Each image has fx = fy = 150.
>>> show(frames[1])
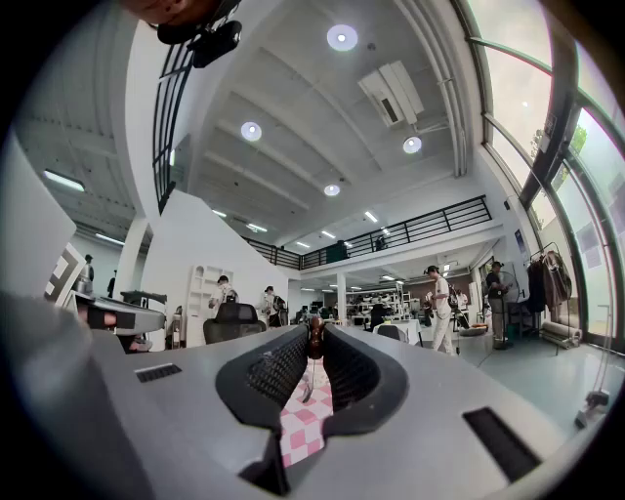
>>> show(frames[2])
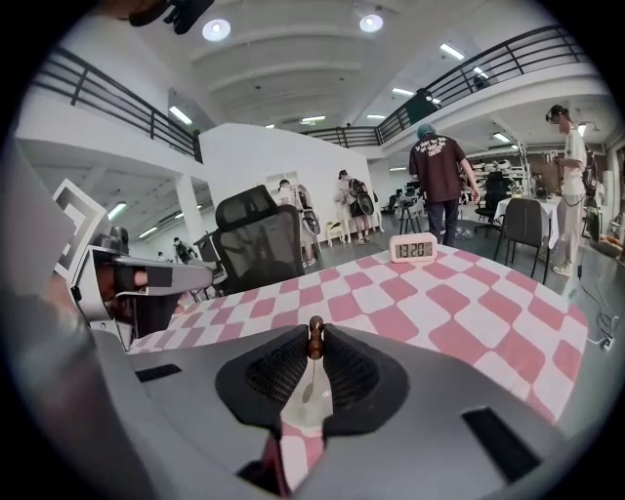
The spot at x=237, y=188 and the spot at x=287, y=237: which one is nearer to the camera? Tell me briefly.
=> The spot at x=287, y=237, by the look of it.
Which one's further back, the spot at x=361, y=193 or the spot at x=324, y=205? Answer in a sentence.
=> The spot at x=324, y=205 lies farther out.
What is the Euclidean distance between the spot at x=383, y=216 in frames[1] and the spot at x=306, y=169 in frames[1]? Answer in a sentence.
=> It's about 366 cm.
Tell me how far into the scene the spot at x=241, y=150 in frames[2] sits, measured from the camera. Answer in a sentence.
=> Its depth is about 283 cm.
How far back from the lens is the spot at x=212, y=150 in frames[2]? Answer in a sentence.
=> The spot at x=212, y=150 in frames[2] sits about 270 cm away.
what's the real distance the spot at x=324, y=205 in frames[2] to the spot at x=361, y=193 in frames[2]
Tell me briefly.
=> Approximately 103 cm.
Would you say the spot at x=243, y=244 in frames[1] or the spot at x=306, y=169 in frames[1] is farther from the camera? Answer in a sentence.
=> My answer is the spot at x=306, y=169 in frames[1].
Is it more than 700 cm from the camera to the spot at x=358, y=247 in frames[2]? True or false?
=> False
